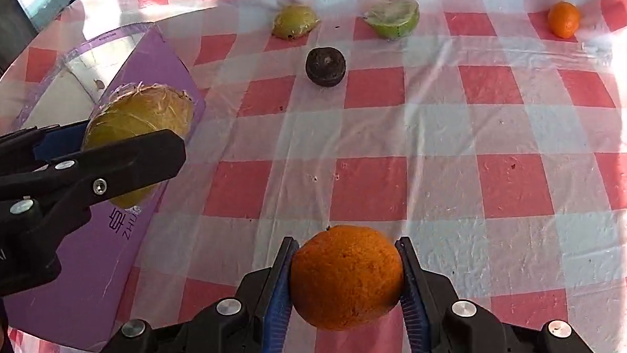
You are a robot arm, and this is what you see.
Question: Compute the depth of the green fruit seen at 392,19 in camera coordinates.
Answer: Roughly 315mm.

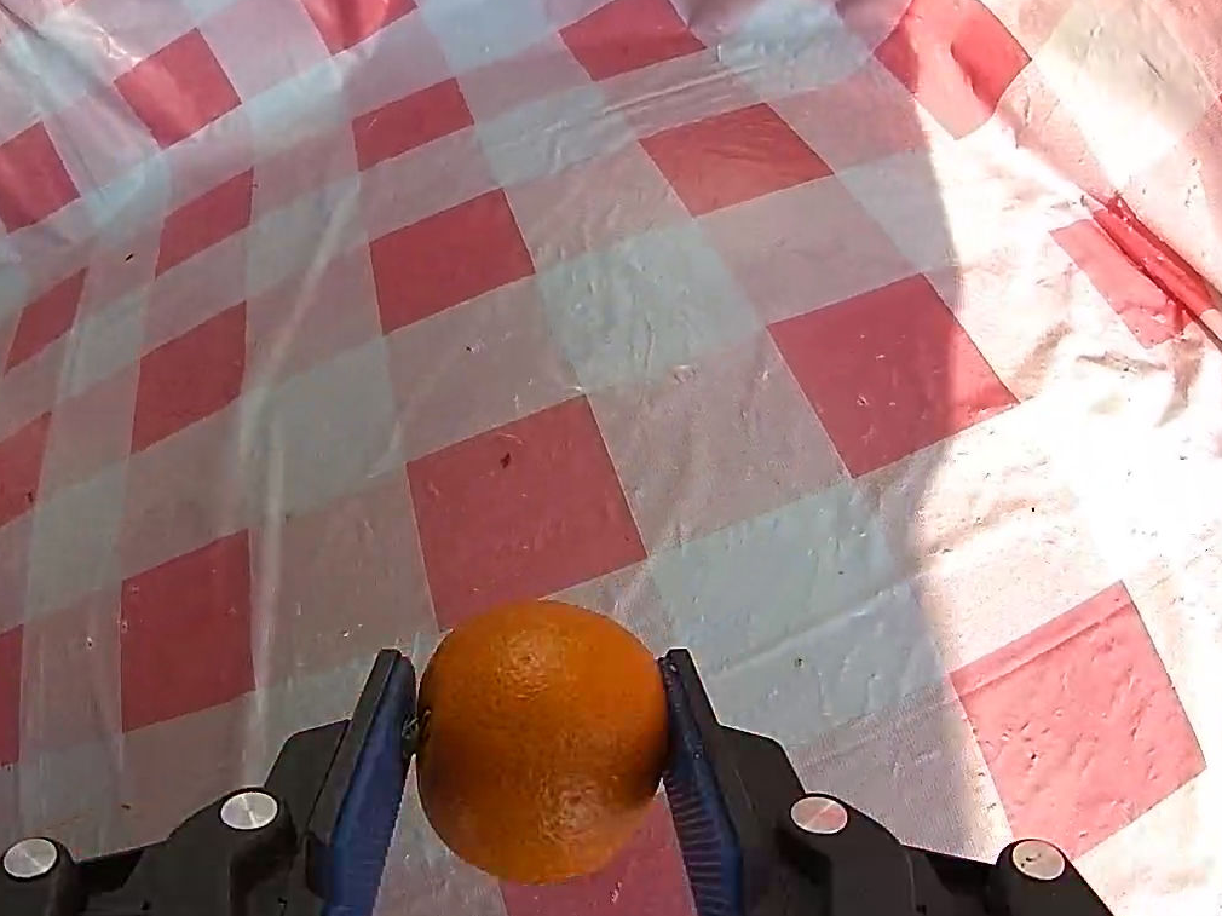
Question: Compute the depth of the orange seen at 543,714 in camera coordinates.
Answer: Roughly 97mm.

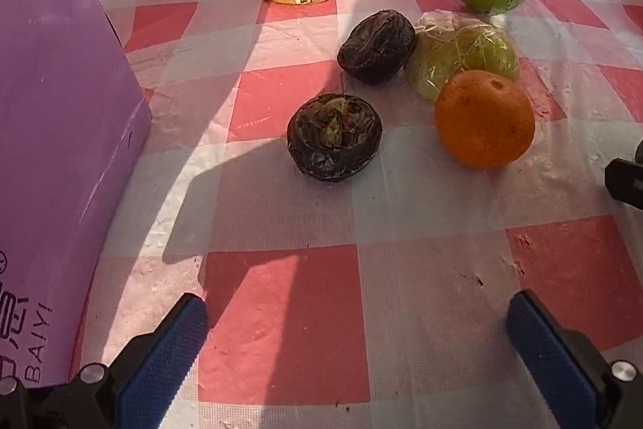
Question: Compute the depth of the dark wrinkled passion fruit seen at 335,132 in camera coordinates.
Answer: Roughly 131mm.

